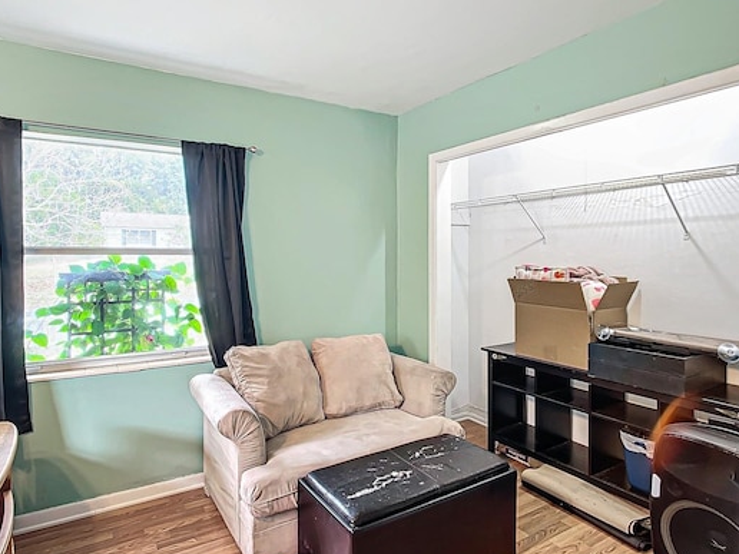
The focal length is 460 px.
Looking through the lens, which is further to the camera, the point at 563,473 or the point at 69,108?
the point at 563,473

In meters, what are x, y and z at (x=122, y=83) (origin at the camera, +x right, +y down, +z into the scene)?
(-1.39, -1.09, 2.47)

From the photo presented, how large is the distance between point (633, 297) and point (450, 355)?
1.24 metres

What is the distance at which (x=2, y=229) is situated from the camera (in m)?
2.18

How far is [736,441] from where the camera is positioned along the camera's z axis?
1.81 meters

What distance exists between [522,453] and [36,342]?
9.62ft

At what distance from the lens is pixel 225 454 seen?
90.6 inches

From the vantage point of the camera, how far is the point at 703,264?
264cm

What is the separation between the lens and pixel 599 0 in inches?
78.7

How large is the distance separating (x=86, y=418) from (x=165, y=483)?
0.60 metres

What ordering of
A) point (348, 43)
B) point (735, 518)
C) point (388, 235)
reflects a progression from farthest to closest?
point (388, 235), point (348, 43), point (735, 518)

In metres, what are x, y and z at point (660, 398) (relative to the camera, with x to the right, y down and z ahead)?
(1.36, 0.57, 2.28)

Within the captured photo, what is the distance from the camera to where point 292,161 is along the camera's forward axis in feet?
10.1

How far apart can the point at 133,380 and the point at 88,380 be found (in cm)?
23

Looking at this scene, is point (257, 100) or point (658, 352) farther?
point (257, 100)

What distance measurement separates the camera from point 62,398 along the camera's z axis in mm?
2385

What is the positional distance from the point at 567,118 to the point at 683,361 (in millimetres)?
1293

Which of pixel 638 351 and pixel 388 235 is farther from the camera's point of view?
pixel 388 235

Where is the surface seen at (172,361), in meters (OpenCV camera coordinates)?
(-1.17, 0.50, 2.72)

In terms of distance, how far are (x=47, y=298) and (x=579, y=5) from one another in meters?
2.99

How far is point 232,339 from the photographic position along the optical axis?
2.81 meters

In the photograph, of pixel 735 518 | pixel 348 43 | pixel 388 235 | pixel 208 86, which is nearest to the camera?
pixel 735 518

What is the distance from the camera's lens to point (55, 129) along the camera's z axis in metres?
2.31
